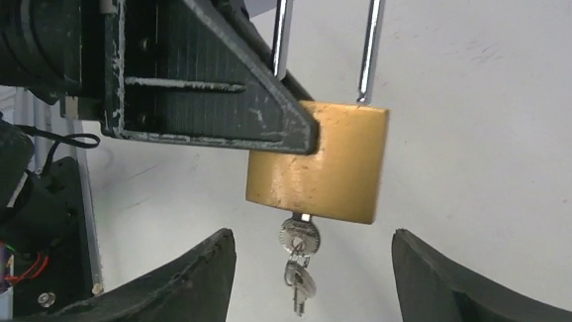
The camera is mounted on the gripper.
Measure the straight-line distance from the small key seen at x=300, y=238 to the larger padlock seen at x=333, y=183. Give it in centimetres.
Close to 3.1 centimetres.
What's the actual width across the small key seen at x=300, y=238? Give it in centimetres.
roughly 1.9 centimetres
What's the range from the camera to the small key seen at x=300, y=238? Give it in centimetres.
That's 16.7 centimetres.
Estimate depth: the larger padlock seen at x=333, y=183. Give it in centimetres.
Roughly 15.2 centimetres.
